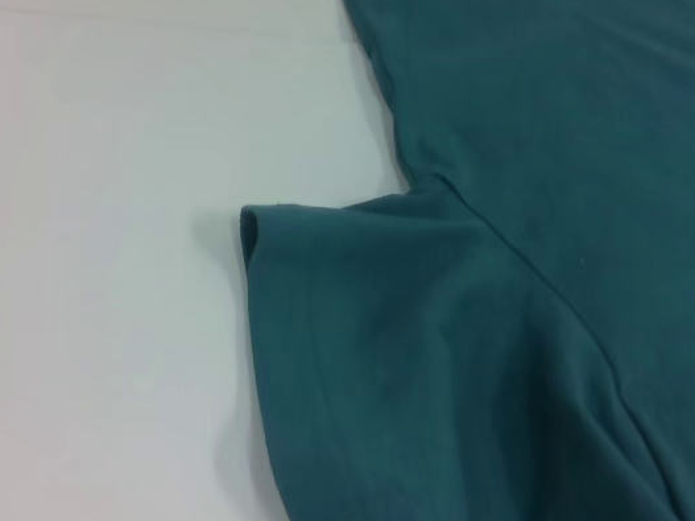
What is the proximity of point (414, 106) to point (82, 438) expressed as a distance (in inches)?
7.83

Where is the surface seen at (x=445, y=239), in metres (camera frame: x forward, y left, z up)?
(0.296, -0.036, 0.008)

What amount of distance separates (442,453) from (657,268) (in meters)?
0.132

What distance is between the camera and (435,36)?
0.385 metres

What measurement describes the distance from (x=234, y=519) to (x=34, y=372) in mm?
70

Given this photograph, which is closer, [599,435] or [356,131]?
[599,435]

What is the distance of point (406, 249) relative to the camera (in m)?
0.286

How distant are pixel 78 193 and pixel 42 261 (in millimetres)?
32

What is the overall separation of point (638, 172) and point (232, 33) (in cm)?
18.6

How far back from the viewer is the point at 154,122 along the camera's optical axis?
0.302m

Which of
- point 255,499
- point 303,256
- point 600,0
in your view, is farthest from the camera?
point 600,0

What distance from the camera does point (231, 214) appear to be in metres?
0.282

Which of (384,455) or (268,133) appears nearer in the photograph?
(384,455)

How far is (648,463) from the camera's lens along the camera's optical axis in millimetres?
256

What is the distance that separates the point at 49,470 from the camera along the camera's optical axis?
210mm

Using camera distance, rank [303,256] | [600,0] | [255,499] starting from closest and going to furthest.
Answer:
1. [255,499]
2. [303,256]
3. [600,0]

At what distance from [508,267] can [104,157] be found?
0.150 m

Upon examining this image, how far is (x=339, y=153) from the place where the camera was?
0.317 m

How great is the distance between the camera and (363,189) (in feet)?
1.010

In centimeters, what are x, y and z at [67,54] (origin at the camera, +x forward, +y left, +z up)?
(31.3, 10.8, 8.0)

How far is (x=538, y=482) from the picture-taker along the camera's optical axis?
0.805 ft

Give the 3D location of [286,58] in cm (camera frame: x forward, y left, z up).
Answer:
(34.7, 2.6, 8.7)

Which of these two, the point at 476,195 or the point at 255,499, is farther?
the point at 476,195
